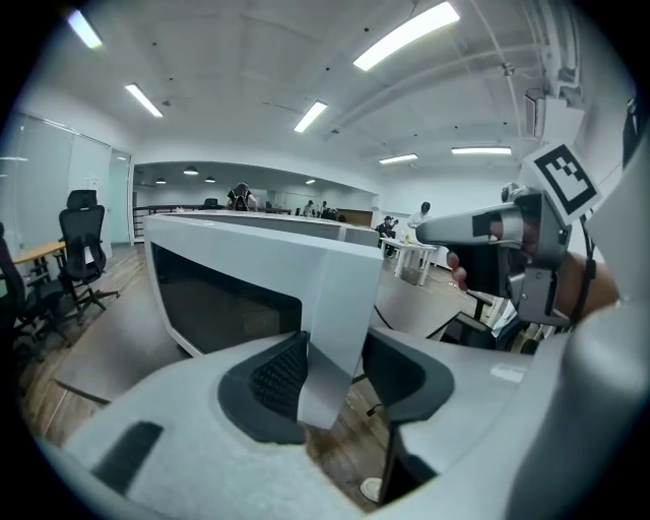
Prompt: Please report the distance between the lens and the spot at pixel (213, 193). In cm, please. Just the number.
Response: 483.5

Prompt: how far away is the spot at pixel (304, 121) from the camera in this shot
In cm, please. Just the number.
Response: 236.3

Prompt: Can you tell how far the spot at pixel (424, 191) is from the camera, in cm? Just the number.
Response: 444.7

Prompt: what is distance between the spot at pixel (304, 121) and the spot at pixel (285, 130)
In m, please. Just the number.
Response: 1.744

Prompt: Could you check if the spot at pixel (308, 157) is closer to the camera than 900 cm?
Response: yep

